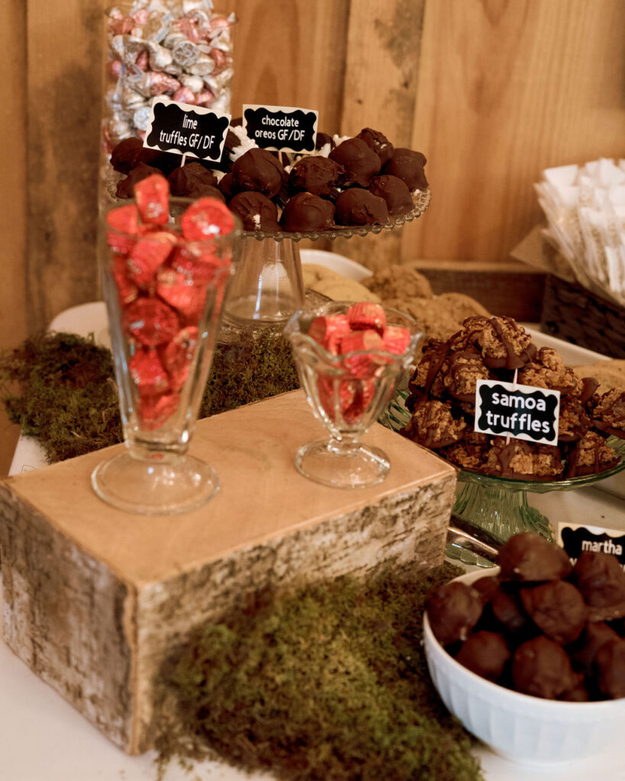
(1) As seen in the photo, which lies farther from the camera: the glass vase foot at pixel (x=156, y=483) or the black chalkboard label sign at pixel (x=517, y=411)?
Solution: The black chalkboard label sign
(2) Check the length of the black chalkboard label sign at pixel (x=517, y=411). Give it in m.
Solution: 0.055 metres
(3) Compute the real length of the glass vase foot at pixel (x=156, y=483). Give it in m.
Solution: 0.070 metres
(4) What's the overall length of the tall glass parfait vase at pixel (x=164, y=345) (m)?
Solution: 0.174 metres
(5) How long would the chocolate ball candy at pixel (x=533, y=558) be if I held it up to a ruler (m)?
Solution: 0.038 metres
